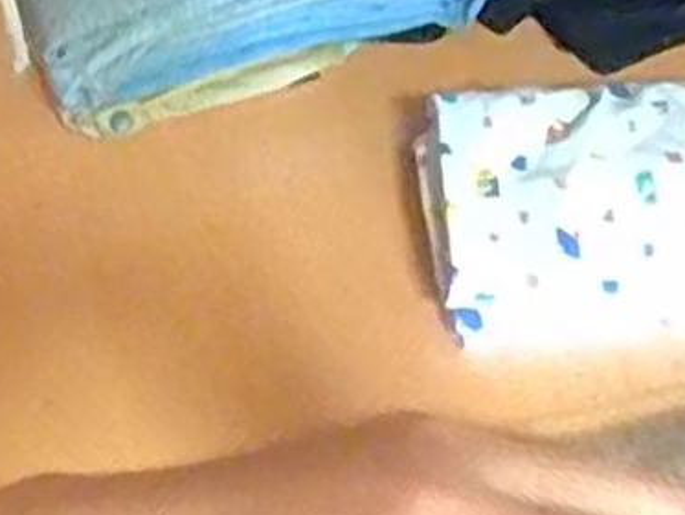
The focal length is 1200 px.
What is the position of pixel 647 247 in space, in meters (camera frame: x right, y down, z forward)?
(0.179, -0.007, 0.745)

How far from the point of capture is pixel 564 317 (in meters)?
0.732

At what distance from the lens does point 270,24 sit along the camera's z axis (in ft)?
2.695

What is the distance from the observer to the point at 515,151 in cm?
76.9

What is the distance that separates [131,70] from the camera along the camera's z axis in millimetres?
790

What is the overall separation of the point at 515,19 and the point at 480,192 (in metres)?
0.189

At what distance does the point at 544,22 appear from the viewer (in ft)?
2.907

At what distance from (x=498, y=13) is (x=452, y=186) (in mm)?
186

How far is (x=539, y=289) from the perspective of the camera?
72.9 centimetres

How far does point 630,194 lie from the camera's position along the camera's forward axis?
0.757m

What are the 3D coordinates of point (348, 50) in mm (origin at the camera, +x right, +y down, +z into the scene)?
(4, -150, 874)

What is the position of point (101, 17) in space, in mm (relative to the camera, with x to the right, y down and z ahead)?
(-152, -153, 745)

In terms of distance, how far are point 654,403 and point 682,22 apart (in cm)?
28.7

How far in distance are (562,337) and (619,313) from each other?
0.118ft

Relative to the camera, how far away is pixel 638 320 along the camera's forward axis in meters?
0.740

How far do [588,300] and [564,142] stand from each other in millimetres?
105

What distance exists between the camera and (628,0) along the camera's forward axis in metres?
0.873
